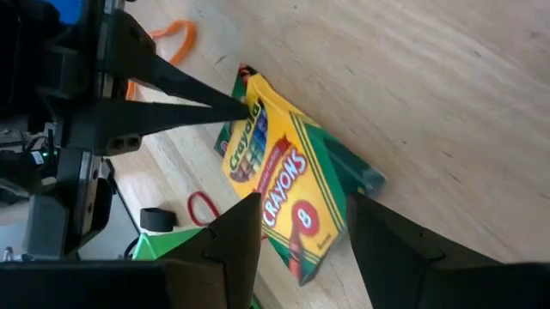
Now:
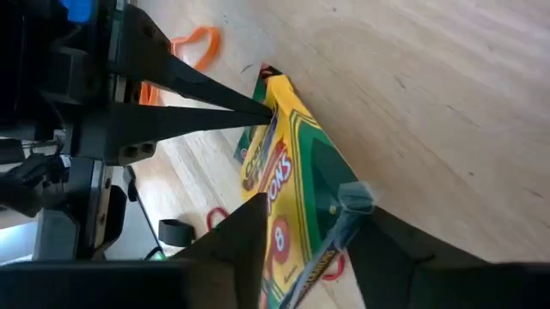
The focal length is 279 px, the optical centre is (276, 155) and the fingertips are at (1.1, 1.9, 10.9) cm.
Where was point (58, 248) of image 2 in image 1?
[47, 234]
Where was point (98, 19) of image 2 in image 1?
[88, 21]
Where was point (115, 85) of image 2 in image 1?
[103, 82]
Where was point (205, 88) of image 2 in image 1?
[188, 87]
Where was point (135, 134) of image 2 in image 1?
[123, 127]
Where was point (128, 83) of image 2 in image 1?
[115, 80]
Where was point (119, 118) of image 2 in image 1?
[108, 112]
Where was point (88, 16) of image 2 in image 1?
[78, 19]
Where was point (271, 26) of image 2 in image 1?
[242, 20]
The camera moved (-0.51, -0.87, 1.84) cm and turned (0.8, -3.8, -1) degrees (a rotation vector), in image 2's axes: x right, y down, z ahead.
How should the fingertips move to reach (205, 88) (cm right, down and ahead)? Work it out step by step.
Same point in image 1: (188, 87)
Lens distortion: small
Without the rotation = (188, 87) rotated by (-0.8, 3.8, 1) degrees = (209, 91)
Disparity in x = 209 - 205 = 4 px, too small to triangulate
Depth by eye ≈ 15.0 cm
Right of the camera = (x - centre x) · depth / focal length = (205 - 276) · 15.0 / 279 = -3.8 cm
Down from the camera = (y - centre y) · depth / focal length = (88 - 155) · 15.0 / 279 = -3.6 cm
Offset = (right, down, depth) - fingertips = (-3.8, -3.6, 15.0) - (1.1, 1.9, 10.9) = (-4.9, -5.5, 4.1) cm
Between the fingers? no
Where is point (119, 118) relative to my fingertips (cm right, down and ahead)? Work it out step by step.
Same point in image 1: (108, 112)
Lens distortion: small, but the point shifts too little to triangulate reliably
Depth by eye ≈ 12.8 cm
Right of the camera = (x - centre x) · depth / focal length = (119 - 276) · 12.8 / 279 = -7.2 cm
Down from the camera = (y - centre y) · depth / focal length = (118 - 155) · 12.8 / 279 = -1.7 cm
Offset = (right, down, depth) - fingertips = (-7.2, -1.7, 12.8) - (1.1, 1.9, 10.9) = (-8.3, -3.6, 1.9) cm
Between the fingers? no
